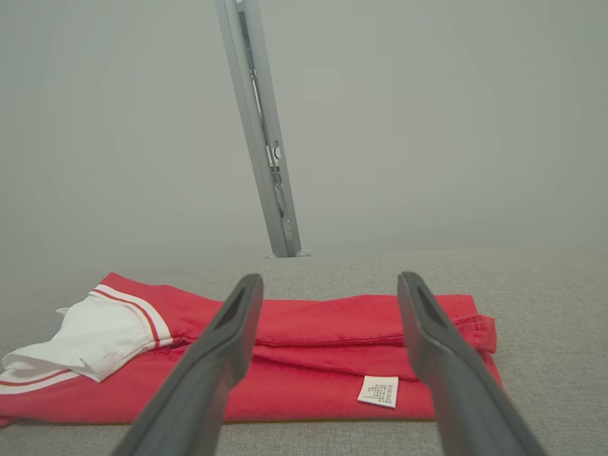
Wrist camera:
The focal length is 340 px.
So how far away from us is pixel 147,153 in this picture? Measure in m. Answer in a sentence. Pixel 147,153 sits 0.778 m from the camera.
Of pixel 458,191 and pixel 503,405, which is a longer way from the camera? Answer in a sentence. Looking at pixel 458,191 and pixel 503,405, the one further back is pixel 458,191.
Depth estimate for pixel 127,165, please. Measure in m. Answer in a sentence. Relative to the camera, pixel 127,165 sits at a depth of 0.800 m.
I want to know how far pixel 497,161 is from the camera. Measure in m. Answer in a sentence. Pixel 497,161 lies at roughly 0.625 m from the camera.
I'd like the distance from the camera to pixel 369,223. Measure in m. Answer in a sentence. In camera coordinates, pixel 369,223 has a depth of 0.735 m.
